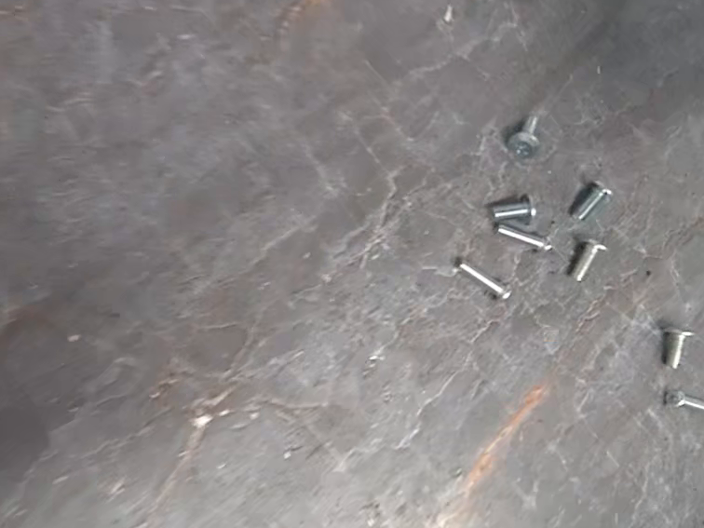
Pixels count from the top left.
<question>Farther one, the point at <209, 421> or the point at <454, 221>?</question>
<answer>the point at <454, 221></answer>
<question>how far away is the point at <37, 179> from the camera in this shot</question>
<answer>approximately 18.9cm</answer>
<question>How far back from the lens is the point at <186, 66>?</question>
<answer>approximately 21.4cm</answer>
<question>I want to know how far the point at <121, 264> is from the camera.</question>
<answer>approximately 19.5cm</answer>
